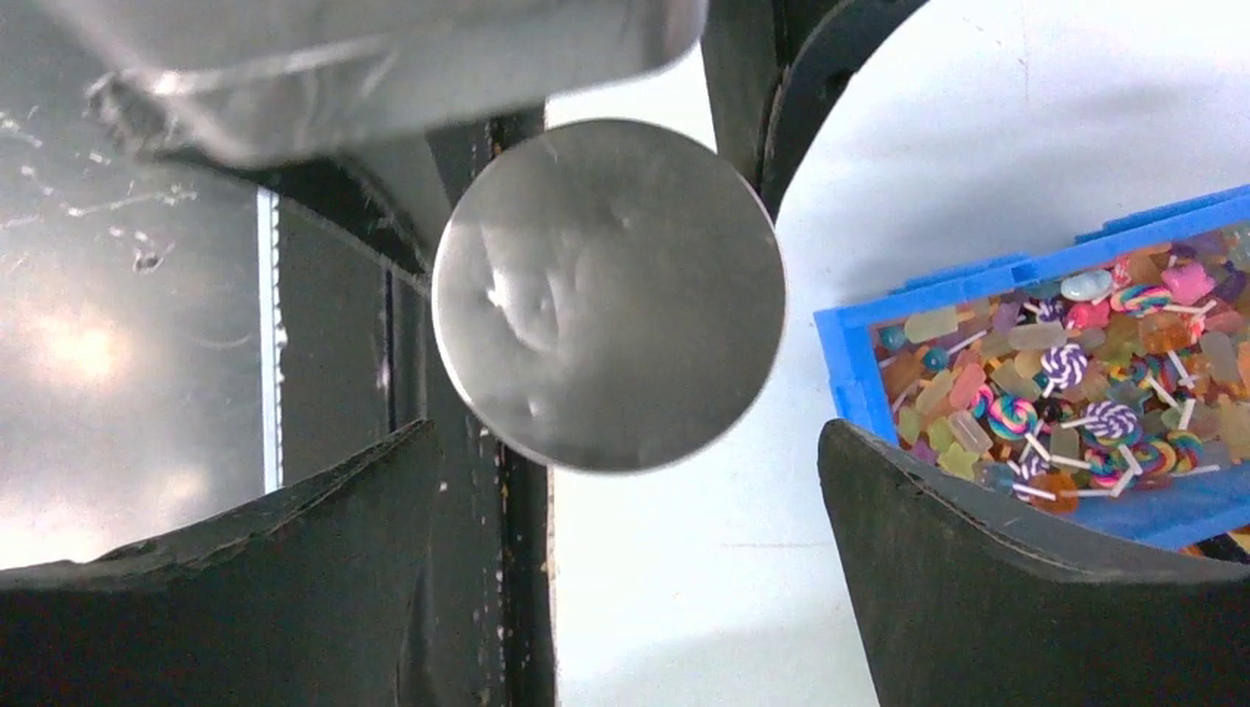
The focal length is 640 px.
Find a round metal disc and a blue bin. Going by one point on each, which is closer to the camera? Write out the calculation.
Round metal disc: pixel (609, 280), depth ≈ 14.3 cm
Blue bin: pixel (1178, 516), depth ≈ 30.3 cm
Depths: 14.3 < 30.3
Answer: round metal disc
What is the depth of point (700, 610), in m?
0.381
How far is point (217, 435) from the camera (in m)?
0.346
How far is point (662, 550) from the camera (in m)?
0.379
